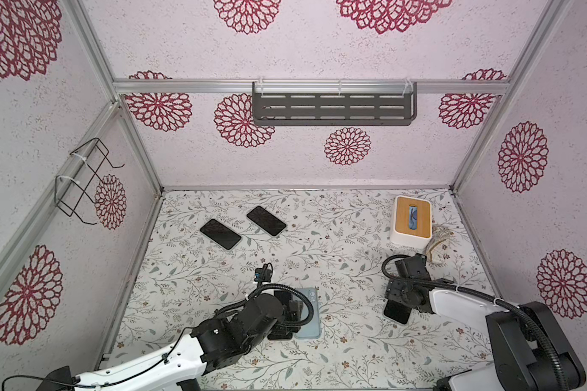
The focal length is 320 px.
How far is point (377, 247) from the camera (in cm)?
107.2
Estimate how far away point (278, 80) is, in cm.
92.9
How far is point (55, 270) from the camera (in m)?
0.745
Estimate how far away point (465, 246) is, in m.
1.079
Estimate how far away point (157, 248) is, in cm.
105.9
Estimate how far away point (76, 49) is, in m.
0.826
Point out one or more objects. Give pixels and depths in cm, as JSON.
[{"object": "white wooden-top tissue box", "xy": [413, 216], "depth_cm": 110.9}]
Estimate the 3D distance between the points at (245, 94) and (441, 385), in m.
0.939
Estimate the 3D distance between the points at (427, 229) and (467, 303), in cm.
50.7
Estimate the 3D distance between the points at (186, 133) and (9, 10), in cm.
51.6
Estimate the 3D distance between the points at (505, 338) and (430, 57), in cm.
77.3
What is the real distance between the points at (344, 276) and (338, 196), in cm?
34.5
